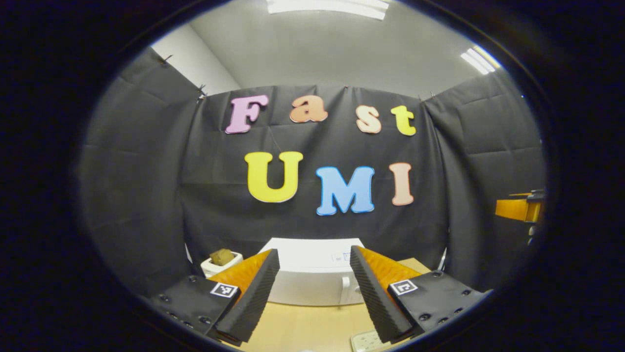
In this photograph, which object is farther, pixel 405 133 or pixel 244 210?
pixel 405 133

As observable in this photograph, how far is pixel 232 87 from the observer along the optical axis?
197.8 cm

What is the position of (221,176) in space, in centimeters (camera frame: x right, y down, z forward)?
(-57.1, 0.1, 86.8)

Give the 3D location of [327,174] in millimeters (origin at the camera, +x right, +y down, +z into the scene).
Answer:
(91, -14, 950)

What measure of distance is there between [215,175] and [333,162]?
0.762 meters

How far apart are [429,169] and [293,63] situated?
2406 mm

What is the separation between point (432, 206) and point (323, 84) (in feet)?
4.595

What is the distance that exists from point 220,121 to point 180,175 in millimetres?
527

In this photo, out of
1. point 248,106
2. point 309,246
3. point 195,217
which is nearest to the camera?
point 309,246

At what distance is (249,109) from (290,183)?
0.700m

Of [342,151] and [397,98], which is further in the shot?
[397,98]

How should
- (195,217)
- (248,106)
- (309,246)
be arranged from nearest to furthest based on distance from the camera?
(309,246), (195,217), (248,106)

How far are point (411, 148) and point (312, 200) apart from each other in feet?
2.850

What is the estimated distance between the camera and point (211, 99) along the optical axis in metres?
0.979

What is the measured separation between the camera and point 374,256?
11.3 cm

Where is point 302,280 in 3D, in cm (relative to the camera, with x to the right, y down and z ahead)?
(-3.2, 38.9, 40.7)

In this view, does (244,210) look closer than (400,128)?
Yes

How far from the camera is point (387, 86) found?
1.852m

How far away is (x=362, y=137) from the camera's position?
3.308 feet

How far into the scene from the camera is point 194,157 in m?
0.841

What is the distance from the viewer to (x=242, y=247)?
2.658ft

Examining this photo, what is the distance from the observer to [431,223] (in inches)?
33.85

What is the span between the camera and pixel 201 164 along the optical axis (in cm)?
85.1
